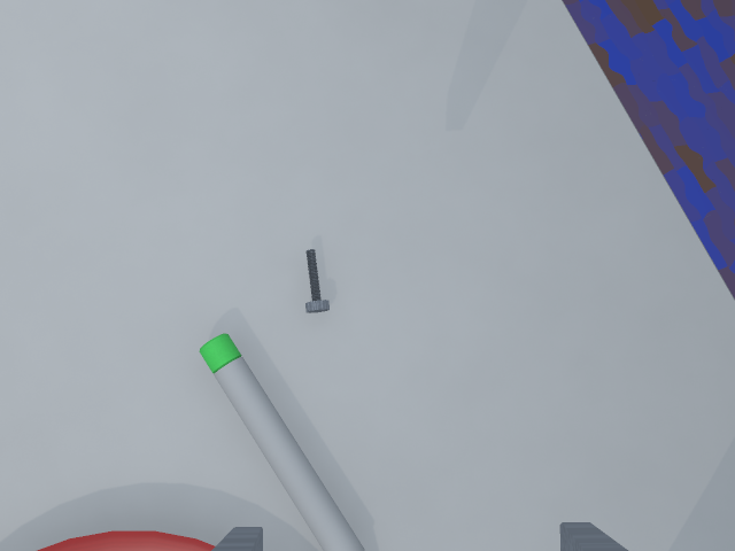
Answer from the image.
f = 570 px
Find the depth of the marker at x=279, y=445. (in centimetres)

26.4 cm

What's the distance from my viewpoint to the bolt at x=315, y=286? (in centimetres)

28.7 cm

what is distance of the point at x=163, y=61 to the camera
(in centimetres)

31.2 cm

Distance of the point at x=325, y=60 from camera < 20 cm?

no

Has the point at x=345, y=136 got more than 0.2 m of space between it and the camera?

yes

